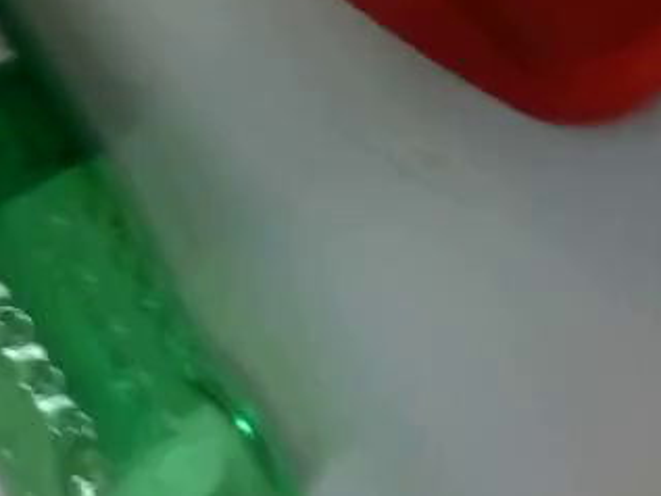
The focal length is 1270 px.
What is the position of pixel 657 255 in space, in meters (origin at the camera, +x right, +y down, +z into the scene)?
(0.073, 0.002, 0.299)

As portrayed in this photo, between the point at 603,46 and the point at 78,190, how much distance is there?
0.402 feet

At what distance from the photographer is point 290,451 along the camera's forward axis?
0.30 m

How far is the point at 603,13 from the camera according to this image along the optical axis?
292 millimetres

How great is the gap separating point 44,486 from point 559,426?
0.12m

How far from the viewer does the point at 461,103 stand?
11.64 inches

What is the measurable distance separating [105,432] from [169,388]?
0.02 metres

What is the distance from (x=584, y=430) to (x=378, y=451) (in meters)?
0.05

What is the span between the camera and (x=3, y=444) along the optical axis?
0.26 meters

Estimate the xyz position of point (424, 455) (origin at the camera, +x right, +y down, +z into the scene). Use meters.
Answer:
(0.022, 0.049, 0.302)

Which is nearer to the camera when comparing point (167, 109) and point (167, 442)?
point (167, 442)

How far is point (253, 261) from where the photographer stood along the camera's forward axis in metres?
0.30

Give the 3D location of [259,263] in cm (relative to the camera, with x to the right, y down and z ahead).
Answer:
(-1.7, 0.4, 29.8)

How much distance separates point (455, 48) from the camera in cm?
27.9

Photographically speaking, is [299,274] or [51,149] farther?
[299,274]

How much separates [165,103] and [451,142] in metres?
0.07

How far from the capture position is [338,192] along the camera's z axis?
0.974ft

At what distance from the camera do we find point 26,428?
25.3 centimetres

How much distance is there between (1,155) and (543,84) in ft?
0.40

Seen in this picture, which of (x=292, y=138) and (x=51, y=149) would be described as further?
(x=292, y=138)

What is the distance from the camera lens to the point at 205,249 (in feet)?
0.98
